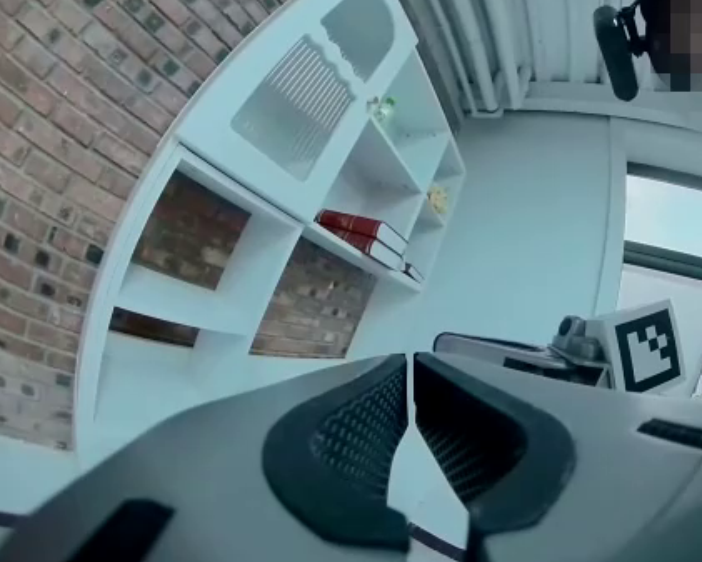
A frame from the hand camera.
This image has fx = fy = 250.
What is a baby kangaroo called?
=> A baby kangaroo is called a joey.
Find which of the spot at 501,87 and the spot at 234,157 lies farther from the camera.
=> The spot at 501,87
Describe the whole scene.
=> A white shelving unit with open compartments stands by a brick wall, and a few dark red books lie in one of its compartments. The gripper's dark fingertips fill the lower middle of the view, with a black and white square marker to their right. A window is visible at the right edge, and the picture is curved by a wide-angle lens.
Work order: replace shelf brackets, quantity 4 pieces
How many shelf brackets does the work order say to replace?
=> The work order says to replace 4 shelf brackets.
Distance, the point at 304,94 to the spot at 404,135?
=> Roughly 69.2 centimetres
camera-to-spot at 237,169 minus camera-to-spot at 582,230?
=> Roughly -52.9 centimetres
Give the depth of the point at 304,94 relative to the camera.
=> Roughly 41.1 centimetres
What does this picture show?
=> A gripper with dark textured fingertips is in front of a white shelving unit that stands against a brick wall.
